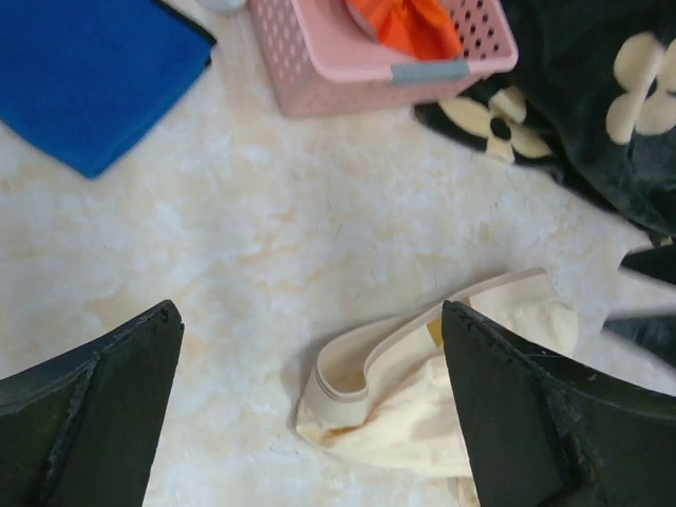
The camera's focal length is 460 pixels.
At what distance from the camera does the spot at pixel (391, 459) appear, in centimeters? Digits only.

35.2

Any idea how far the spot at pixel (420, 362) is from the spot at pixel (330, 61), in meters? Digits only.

0.283

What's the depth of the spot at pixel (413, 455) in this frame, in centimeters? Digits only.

36.0

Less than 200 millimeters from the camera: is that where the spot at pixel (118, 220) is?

Nope

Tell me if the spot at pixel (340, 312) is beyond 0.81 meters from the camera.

Nope

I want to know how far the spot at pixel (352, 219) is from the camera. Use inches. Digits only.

15.9

